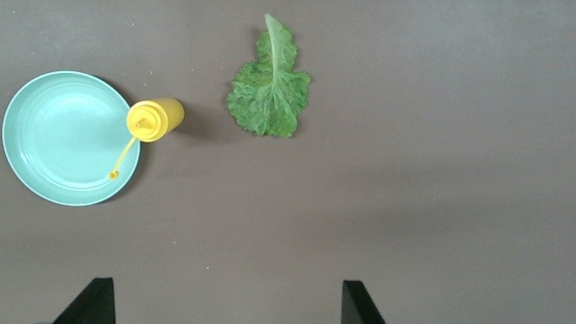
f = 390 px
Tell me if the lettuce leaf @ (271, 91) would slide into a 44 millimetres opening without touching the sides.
nope

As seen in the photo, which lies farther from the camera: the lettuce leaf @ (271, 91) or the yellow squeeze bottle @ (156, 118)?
the lettuce leaf

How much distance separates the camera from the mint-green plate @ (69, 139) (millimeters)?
581 millimetres

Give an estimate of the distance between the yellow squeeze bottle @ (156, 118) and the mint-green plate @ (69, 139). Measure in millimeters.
226 millimetres

